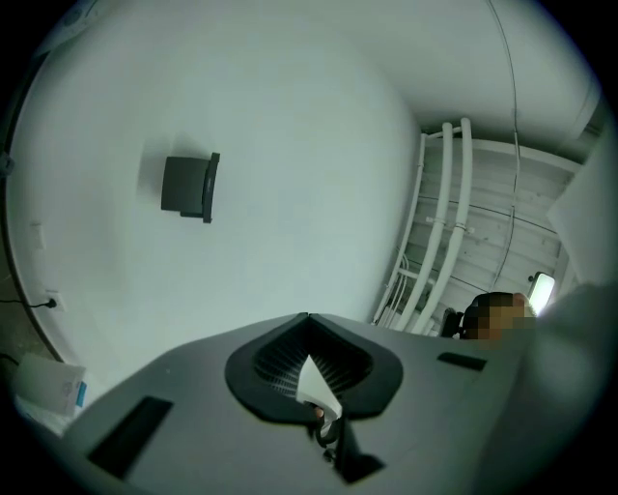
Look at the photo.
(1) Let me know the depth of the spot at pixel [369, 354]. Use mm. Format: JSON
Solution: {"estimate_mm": 56}
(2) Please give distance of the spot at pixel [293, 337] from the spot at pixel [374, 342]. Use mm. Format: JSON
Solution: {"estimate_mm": 50}
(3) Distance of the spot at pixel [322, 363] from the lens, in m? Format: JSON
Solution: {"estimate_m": 0.089}
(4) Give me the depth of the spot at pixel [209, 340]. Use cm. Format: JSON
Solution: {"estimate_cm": 6.2}
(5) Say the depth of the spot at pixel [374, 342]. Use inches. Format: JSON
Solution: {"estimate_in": 2.5}
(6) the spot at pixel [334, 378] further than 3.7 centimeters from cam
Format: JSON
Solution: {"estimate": true}
